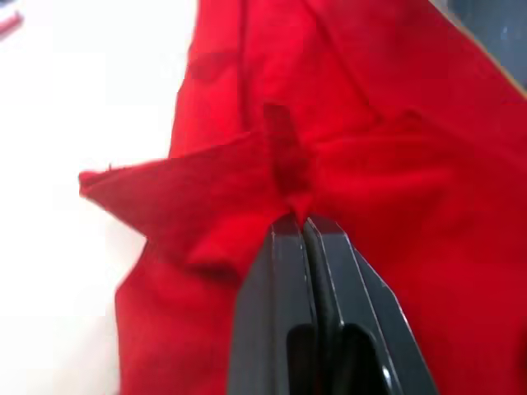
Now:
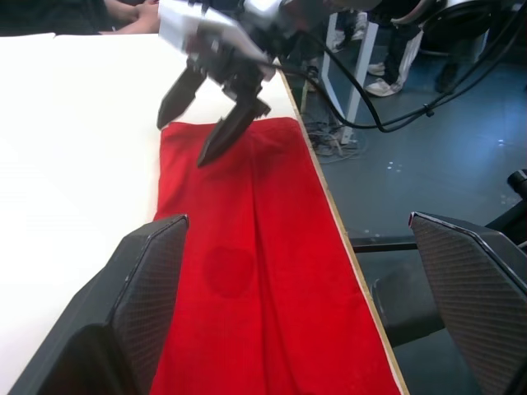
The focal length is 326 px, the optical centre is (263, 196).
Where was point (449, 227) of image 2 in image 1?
on the gripper
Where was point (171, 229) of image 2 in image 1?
on the gripper
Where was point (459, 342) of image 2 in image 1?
on the gripper
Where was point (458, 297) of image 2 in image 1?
on the gripper
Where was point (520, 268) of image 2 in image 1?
on the gripper
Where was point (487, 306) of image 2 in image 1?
on the gripper
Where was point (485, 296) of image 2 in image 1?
on the gripper
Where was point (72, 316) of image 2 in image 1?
on the gripper
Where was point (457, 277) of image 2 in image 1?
on the gripper
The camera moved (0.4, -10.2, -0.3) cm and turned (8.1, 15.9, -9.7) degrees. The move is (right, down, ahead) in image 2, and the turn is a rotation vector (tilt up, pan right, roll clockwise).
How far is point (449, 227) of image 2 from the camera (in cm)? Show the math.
In image 1: it moves with the camera, so can't triangulate
Estimated depth ≈ 8.5 cm
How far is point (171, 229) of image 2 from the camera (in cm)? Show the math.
In image 1: it moves with the camera, so can't triangulate
Estimated depth ≈ 8.6 cm
